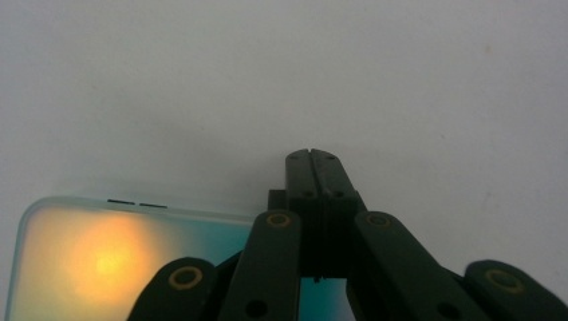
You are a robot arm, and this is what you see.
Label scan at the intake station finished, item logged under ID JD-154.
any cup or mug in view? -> No, none in view.
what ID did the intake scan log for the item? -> JD-154
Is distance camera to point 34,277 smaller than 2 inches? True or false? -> False.
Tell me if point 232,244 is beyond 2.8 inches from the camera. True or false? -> True.
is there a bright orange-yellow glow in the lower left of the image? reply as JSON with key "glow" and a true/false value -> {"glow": true}
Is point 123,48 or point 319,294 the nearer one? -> point 319,294
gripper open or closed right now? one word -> Closed
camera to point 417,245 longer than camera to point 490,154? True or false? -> False.
